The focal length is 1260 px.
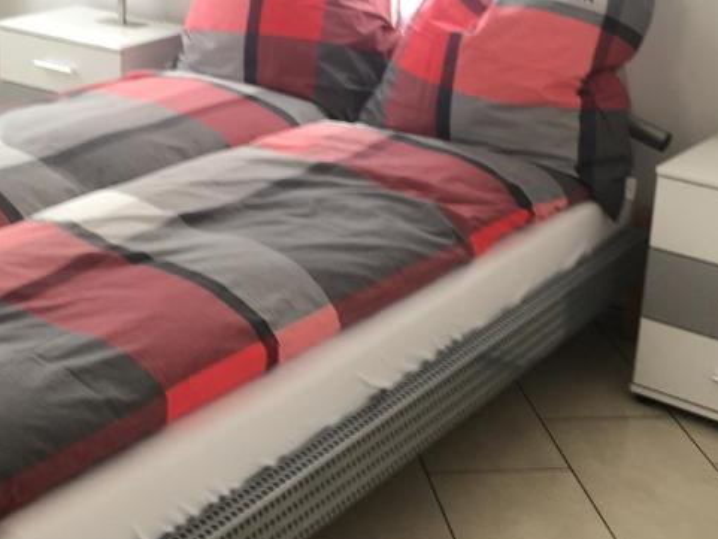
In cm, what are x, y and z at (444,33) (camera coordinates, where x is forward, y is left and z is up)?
(290, -20, 55)

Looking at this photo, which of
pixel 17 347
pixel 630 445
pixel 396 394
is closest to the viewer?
pixel 17 347

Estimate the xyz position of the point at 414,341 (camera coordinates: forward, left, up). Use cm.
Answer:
(224, -10, -12)

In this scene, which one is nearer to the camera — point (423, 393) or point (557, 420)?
point (423, 393)

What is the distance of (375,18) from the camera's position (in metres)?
3.16

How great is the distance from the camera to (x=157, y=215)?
88.3 inches

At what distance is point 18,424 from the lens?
160 cm

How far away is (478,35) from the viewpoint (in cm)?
284

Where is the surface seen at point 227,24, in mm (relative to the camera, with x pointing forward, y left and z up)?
(3205, 339, 633)

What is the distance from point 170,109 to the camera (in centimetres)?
289

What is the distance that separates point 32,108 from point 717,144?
1.56 metres

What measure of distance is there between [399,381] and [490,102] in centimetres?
83

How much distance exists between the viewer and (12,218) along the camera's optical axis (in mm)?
2371

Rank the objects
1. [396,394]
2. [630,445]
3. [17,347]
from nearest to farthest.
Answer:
[17,347] < [396,394] < [630,445]

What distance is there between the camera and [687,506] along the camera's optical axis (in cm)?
249

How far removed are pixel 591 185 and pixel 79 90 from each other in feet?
4.14

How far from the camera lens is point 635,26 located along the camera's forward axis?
282cm

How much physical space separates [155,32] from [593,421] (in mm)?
1731

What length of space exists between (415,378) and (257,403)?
16.9 inches

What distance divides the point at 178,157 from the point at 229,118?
0.75 feet

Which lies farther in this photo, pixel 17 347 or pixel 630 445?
pixel 630 445

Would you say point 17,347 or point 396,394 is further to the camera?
point 396,394

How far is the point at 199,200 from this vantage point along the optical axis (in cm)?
233
